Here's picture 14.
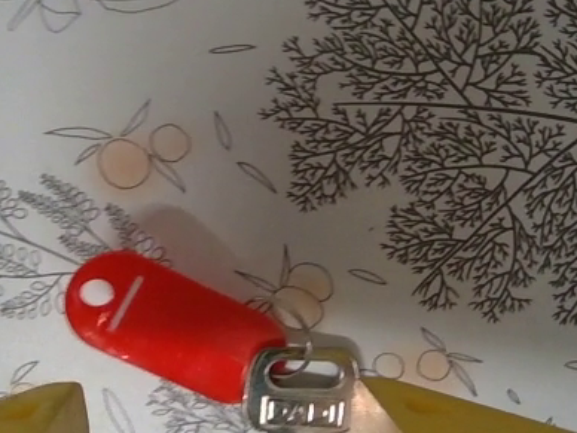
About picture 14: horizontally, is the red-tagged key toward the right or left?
Left.

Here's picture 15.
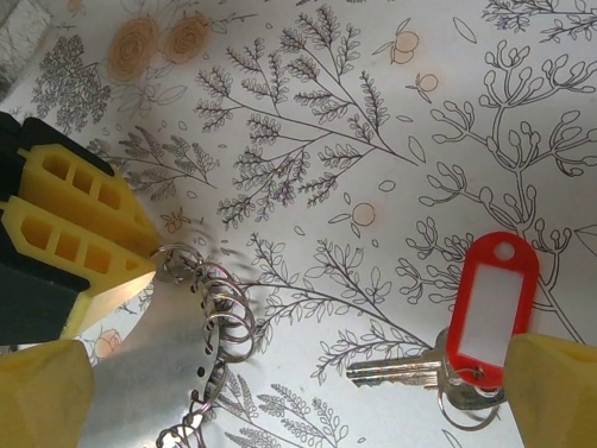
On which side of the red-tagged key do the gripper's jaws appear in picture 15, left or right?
Left.

